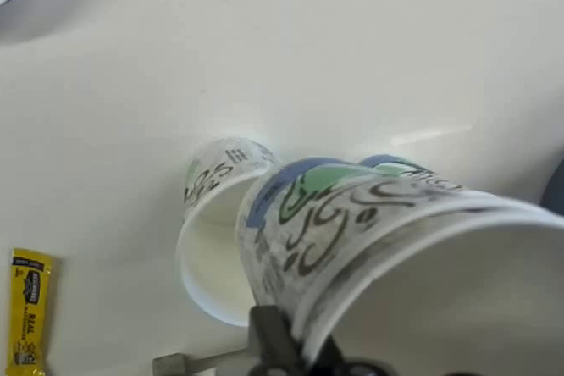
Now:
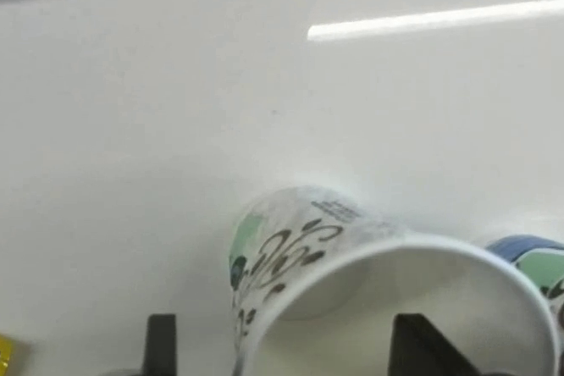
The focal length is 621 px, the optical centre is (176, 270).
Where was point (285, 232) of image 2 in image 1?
[206, 171]
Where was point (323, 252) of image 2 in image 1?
[218, 183]
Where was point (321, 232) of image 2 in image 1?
[222, 171]
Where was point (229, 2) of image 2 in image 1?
[165, 24]
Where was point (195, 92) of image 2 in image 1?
[151, 83]
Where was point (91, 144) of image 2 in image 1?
[88, 123]
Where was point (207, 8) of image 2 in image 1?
[152, 29]
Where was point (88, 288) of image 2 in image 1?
[97, 217]
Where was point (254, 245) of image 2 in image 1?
[192, 180]
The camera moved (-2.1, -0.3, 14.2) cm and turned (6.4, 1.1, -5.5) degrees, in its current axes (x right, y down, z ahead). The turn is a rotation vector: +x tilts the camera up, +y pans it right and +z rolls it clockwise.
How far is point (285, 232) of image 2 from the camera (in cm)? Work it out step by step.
In image 1: (206, 171)
Lens distortion: small
Without the rotation = (206, 171) rotated by (-6.4, -1.1, 5.5) degrees = (200, 244)
Disparity in x = 200 - 285 = -85 px
Pixels from centre = 200 - 176 = 24 px
Depth = (focal length · move right - pixels from centre · move ahead) / disparity = (621 · (-2.1) - 24 · 14.2) / (-85) = (-1304.1 - 340.8) / (-85) = -1644.9 / (-85) = 19.4 cm
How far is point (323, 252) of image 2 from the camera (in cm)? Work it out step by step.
In image 1: (218, 183)
Lens distortion: small
Without the rotation = (218, 183) rotated by (-6.4, -1.1, 5.5) degrees = (210, 257)
Disparity in x = 210 - 323 = -113 px
Pixels from centre = 210 - 176 = 34 px
Depth = (focal length · move right - pixels from centre · move ahead) / disparity = (621 · (-2.1) - 34 · 14.2) / (-113) = (-1304.1 - 482.8) / (-113) = -1786.9 / (-113) = 15.8 cm
